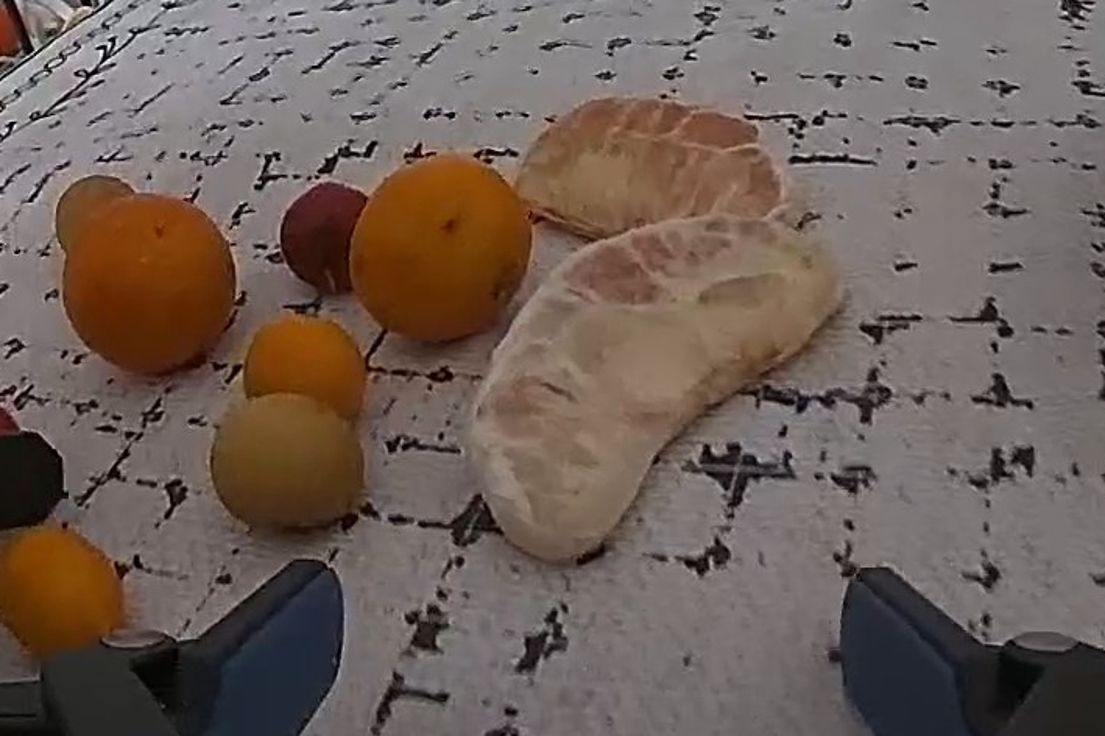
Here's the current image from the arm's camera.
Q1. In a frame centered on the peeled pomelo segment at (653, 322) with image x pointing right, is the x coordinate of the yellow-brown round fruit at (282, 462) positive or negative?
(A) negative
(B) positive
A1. A

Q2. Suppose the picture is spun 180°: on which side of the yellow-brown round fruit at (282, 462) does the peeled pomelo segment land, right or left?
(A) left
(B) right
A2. A

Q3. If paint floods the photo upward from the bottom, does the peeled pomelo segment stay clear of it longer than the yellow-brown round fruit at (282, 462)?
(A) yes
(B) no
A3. A

